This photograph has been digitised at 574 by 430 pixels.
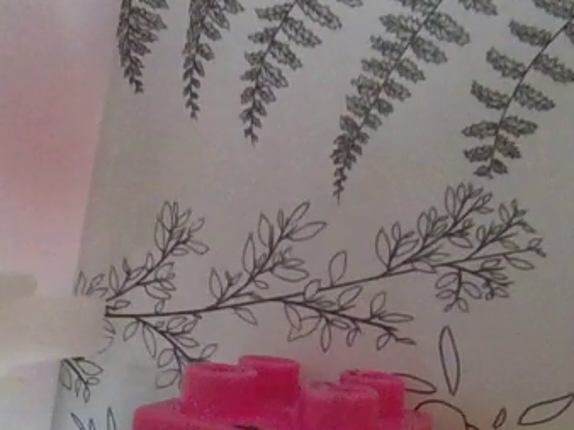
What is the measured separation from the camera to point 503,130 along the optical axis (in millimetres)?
98

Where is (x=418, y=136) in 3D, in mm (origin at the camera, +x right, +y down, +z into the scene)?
(20, -12, 103)

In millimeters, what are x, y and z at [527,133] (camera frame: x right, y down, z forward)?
(35, -12, 97)

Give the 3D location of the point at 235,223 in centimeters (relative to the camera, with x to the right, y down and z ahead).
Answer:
(-0.9, 0.2, 11.2)

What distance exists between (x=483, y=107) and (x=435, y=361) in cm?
3.8

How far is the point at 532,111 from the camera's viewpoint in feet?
0.318

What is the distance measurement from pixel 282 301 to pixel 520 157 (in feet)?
0.140

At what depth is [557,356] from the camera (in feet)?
0.299

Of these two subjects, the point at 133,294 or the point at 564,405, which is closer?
the point at 564,405

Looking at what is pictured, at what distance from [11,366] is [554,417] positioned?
0.086 meters

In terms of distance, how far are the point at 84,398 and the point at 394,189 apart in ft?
0.223

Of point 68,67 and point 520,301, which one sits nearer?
point 520,301

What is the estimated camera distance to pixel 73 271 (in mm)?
123

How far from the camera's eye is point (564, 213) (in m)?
0.093

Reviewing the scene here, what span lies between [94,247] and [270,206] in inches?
1.41

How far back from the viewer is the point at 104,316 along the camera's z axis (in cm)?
11.9

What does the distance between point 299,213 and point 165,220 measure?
1.00 inches

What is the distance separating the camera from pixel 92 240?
123mm

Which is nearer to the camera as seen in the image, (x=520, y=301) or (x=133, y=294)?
(x=520, y=301)

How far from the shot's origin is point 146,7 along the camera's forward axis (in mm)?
125

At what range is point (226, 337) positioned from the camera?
11.0cm
